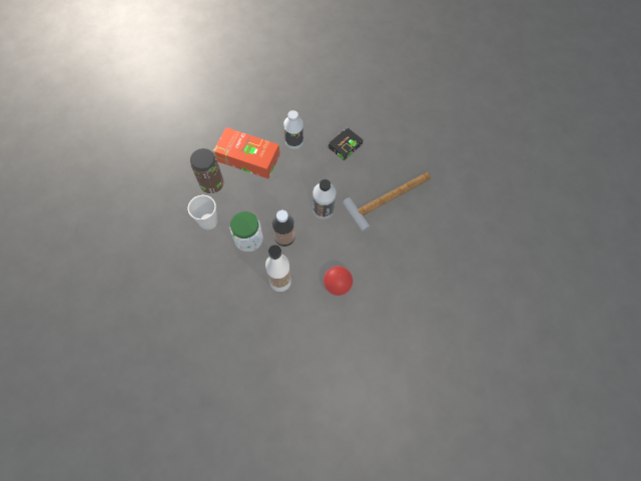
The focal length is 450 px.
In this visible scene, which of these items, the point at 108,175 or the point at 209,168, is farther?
the point at 108,175

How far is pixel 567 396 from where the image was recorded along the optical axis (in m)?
1.171

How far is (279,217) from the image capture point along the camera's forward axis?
3.907 ft

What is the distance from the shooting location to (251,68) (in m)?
1.572

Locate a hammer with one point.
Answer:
(381, 200)

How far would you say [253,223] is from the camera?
48.17 inches

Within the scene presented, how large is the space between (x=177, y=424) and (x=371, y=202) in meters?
0.791

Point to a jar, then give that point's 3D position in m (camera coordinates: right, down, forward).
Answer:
[206, 170], at (-0.316, -0.194, 1.264)

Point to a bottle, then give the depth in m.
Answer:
(277, 270), 1.119 m

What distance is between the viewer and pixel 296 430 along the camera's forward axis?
1.124 metres

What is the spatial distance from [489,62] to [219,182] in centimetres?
104.1

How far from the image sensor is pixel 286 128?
1.364 metres

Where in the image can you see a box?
[246,152]

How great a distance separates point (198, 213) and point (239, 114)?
15.32 inches

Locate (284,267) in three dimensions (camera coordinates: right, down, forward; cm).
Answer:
(-8.8, 6.6, 112.7)

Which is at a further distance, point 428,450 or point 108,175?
point 108,175

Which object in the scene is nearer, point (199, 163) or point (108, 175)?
point (199, 163)

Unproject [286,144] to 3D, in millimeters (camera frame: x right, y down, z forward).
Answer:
(-107, -304, 1446)

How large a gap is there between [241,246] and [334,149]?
1.418ft

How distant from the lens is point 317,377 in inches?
46.25

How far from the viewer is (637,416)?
115.6cm
